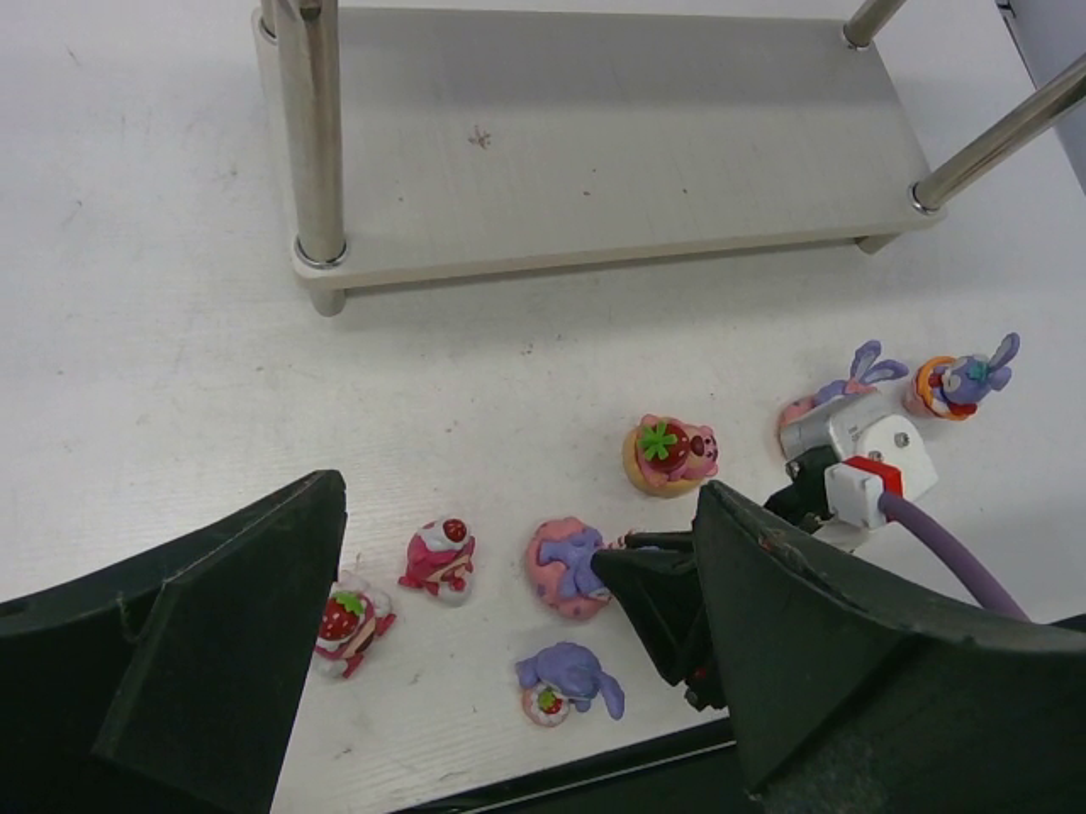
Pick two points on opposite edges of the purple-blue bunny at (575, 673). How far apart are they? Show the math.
Physical size: about 3.0 cm
Opposite edges: (566, 698), (586, 648)
Size in pixels = sqrt((586 - 566)^2 + (698 - 648)^2) = 54 px
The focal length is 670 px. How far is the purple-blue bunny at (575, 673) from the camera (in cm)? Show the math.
Depth = focal length * physical size / size in pixels = 670 * 3.0 / 54 = 37.2 cm
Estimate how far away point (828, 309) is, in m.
0.550
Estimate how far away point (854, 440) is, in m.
0.236
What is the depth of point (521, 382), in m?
0.461
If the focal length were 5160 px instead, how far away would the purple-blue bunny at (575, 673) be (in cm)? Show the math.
Depth = focal length * physical size / size in pixels = 5160 * 3.0 / 54 = 286.7 cm
